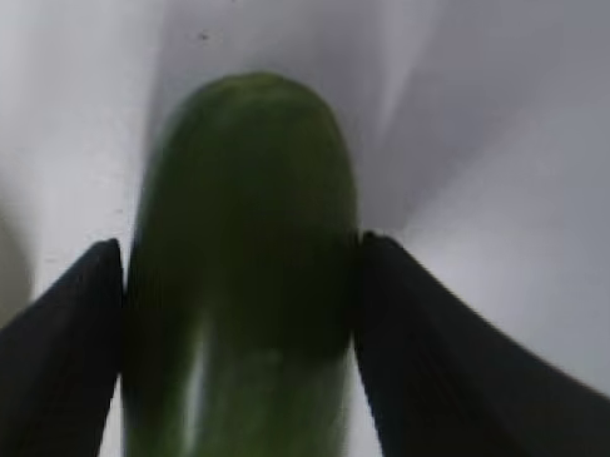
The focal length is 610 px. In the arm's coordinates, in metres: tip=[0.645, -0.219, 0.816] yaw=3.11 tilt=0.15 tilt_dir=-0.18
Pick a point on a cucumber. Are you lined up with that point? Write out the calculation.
Cucumber: at (243, 144)
Spot straight below the gripper: (239, 273)
Error right in the picture ≈ 0.001 m
Error up in the picture ≈ 0.029 m
Picture right, in the arm's axes = (cos(yaw), sin(yaw)) = (cos(3.11), sin(3.11)) = (-1.000, 0.032)
Picture up, in the arm's axes = (-sin(yaw), cos(yaw)) = (-0.032, -1.000)
Move = error right × picture right + error up × picture up = 0.001 × (-1.000, 0.032) + 0.029 × (-0.032, -1.000) = (-0.002, -0.029) m
Goal = tip + move = (0.645, -0.219) + (-0.002, -0.029) = (0.643, -0.248) m
Distance to move = √((-0.002)² + (-0.029)²) = 0.029 m
Lined up (within 0.02 m)? 0.029 ≥ 0.02, so no
